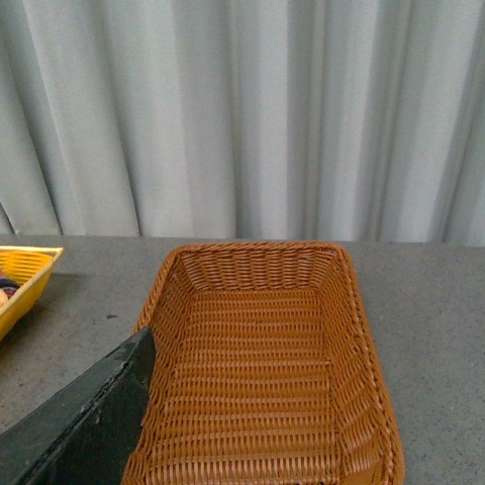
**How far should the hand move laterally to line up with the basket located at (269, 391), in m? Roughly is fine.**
left 0.02

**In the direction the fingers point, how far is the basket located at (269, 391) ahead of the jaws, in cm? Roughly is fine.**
21

